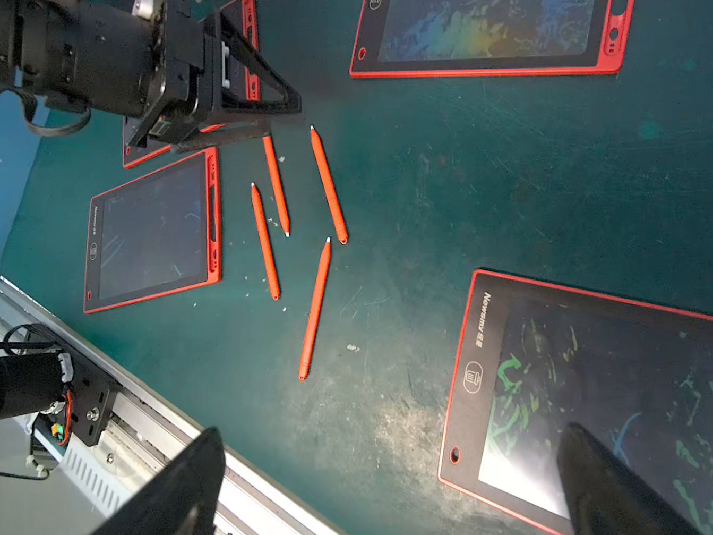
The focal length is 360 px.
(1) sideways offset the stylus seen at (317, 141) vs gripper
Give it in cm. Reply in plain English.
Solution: The left-right offset of the stylus seen at (317, 141) with respect to the end effector is 6.8 cm left.
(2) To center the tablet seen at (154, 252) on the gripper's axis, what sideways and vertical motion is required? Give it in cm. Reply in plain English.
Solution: Aligning the claw with the tablet seen at (154, 252) in the end effector's frame takes 27.0 cm left and 10.1 cm down.
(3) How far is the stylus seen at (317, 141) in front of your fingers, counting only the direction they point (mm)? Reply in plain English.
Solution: Along the gripper's pointing direction, the stylus seen at (317, 141) lies ahead of the fingertips by 291 mm.
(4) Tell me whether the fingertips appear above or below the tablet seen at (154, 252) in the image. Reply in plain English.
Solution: The fingertips appear below the tablet seen at (154, 252) in the image.
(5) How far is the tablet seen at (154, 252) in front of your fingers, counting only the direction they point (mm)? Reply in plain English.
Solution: The fingertips would come level with the tablet seen at (154, 252) after a forward move of 305 mm.
